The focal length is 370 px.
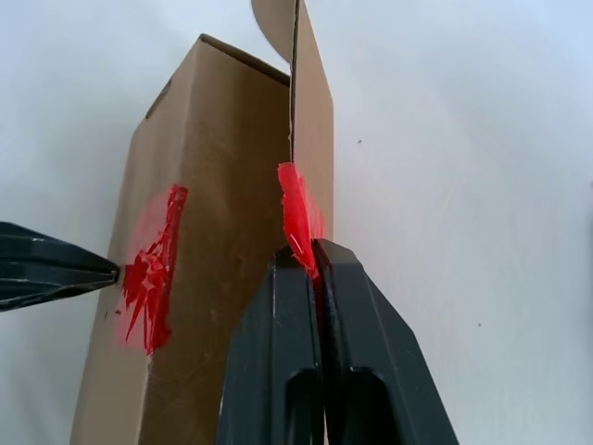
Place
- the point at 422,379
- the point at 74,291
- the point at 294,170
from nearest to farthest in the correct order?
the point at 422,379
the point at 294,170
the point at 74,291

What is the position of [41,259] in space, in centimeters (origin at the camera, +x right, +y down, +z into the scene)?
(-9.4, 1.4, 13.8)

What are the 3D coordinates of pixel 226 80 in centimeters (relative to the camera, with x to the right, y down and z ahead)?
(-2.2, -5.0, 12.9)

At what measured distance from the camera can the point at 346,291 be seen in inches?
2.68

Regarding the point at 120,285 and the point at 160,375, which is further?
the point at 120,285

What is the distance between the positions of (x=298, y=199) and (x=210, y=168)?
0.042 m

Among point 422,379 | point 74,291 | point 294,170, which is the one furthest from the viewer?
point 74,291

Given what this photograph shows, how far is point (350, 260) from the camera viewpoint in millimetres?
76

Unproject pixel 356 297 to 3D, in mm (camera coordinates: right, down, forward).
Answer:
(12, 14, 67)

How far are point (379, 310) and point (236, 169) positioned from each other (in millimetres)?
70

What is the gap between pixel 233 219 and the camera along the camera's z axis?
0.112 m

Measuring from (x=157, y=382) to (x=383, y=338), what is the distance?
6.0 cm

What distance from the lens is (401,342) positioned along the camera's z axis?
0.063 metres

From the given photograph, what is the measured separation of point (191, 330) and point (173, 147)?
0.059 metres

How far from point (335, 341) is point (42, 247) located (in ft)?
0.423

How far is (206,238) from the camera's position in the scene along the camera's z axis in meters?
0.108

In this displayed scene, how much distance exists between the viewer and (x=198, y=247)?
10.6cm

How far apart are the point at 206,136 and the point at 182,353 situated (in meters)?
0.066

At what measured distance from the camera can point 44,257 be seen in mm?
139

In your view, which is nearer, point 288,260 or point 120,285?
point 288,260

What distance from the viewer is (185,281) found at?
10.2 cm

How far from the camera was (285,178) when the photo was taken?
89 millimetres
